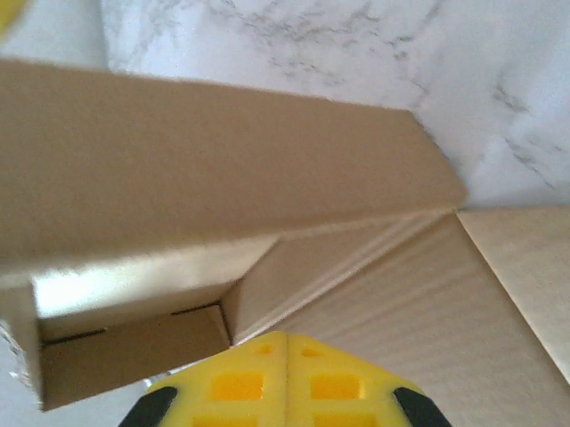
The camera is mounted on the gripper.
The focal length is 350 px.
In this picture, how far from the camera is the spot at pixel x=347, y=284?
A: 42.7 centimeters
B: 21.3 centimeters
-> B
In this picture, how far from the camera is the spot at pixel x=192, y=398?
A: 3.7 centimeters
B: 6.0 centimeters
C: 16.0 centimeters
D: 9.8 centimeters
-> B
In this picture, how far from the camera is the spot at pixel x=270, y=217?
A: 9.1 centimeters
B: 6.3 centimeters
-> A
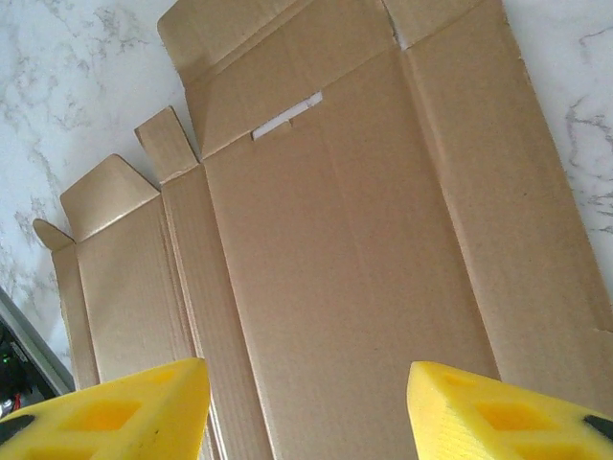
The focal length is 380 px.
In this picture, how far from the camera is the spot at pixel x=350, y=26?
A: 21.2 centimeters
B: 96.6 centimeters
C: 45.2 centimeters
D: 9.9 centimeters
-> A
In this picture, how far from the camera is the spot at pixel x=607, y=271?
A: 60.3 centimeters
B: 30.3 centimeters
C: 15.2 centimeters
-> C
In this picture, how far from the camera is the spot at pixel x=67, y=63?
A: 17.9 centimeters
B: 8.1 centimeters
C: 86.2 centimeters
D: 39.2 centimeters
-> D
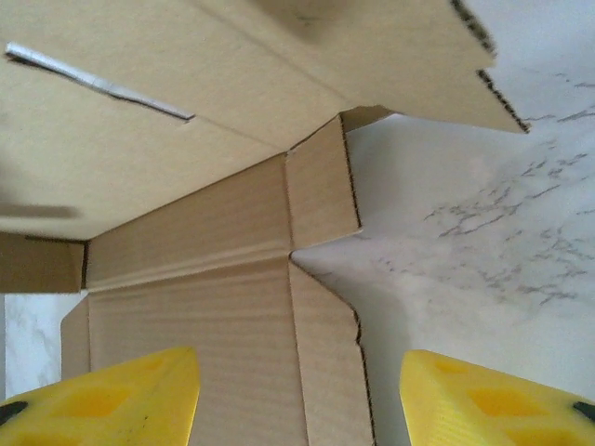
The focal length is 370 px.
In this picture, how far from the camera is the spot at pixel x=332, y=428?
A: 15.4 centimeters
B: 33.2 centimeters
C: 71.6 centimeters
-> A
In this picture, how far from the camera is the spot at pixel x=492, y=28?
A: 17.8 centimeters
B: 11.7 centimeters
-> B
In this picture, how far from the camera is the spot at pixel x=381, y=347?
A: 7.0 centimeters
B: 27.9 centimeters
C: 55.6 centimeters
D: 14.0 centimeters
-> D
